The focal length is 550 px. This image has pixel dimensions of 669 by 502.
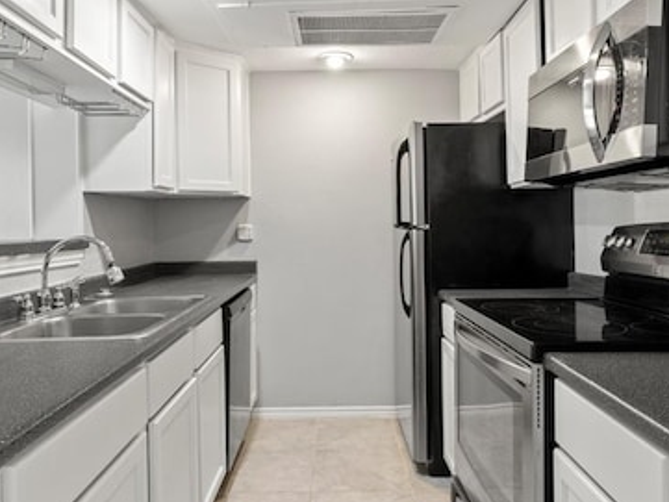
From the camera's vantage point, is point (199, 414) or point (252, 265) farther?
point (252, 265)

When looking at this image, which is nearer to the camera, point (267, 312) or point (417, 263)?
point (417, 263)

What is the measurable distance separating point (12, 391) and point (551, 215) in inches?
89.3

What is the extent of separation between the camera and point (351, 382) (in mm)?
3565

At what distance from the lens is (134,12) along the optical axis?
91.8 inches

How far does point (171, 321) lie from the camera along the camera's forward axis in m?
1.80

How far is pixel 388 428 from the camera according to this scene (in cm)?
335

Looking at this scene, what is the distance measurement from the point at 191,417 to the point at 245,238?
1.65 meters

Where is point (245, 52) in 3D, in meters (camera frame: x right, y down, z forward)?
(-0.51, -1.13, 3.06)

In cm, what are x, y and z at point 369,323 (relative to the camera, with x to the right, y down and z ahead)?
(23, 45, 354)

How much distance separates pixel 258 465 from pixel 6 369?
185cm

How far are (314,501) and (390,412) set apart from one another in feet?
3.81

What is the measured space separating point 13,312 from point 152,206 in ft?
5.40

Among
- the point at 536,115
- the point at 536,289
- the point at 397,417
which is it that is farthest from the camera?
the point at 397,417

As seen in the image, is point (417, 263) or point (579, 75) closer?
point (579, 75)

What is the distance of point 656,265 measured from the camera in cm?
172

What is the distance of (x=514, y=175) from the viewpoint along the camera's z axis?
2.43 metres

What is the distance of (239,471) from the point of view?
9.23 feet

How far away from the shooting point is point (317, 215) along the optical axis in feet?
11.5

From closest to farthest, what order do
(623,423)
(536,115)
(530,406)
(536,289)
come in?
(623,423)
(530,406)
(536,115)
(536,289)

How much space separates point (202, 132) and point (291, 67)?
77cm

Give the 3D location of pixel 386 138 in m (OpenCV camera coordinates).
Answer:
(0.33, -0.73, 3.49)

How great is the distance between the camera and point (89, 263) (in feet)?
8.27
